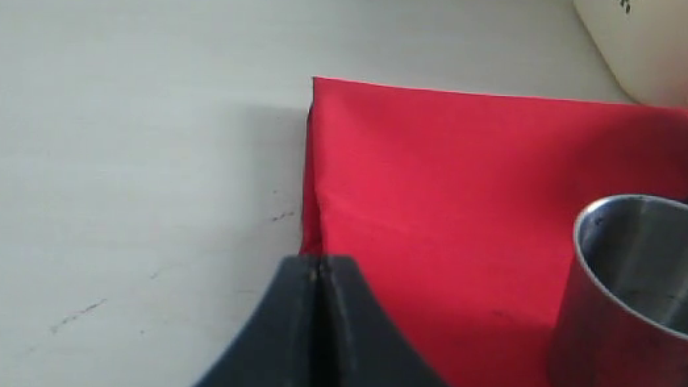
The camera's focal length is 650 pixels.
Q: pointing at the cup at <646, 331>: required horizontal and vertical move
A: 116 millimeters to the right and 76 millimeters down
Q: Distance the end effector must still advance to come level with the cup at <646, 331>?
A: 91 millimeters
